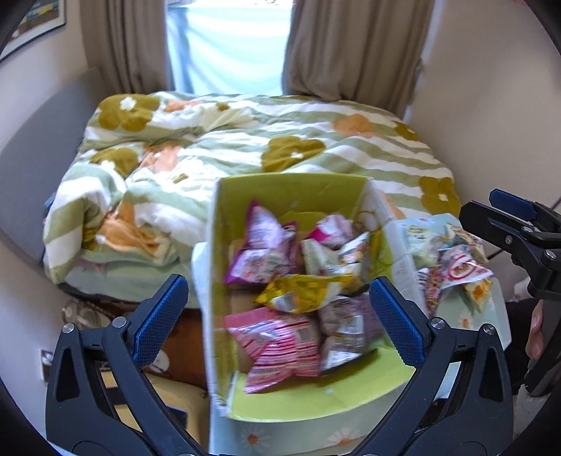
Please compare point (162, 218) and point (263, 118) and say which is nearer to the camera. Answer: Point (162, 218).
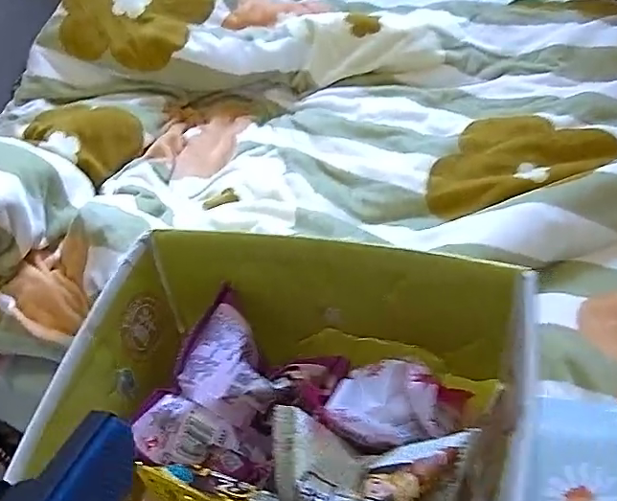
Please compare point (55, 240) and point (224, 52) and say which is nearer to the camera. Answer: Point (55, 240).
